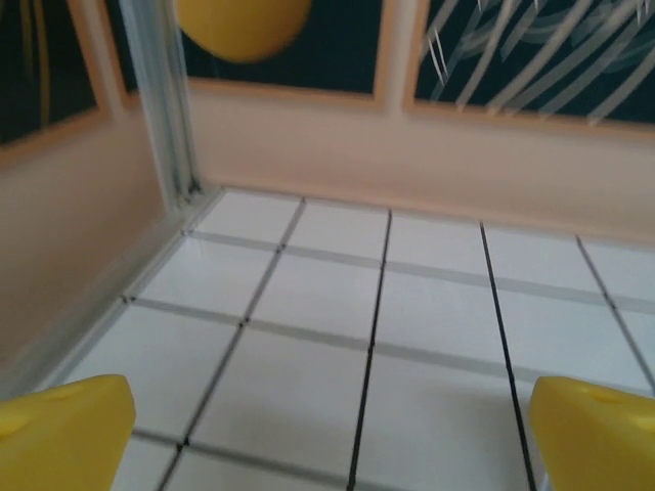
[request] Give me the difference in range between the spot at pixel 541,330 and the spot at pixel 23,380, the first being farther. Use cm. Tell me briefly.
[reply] Roughly 5.7 cm.
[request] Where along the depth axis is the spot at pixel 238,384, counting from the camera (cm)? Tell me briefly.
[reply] About 26.8 cm.
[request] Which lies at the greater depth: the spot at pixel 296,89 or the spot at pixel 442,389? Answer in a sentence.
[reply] That would be the spot at pixel 296,89.
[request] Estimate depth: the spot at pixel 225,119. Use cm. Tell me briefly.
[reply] 47.9 cm, roughly.
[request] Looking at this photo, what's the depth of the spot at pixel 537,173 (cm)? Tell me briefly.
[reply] Estimated at 43.6 cm.
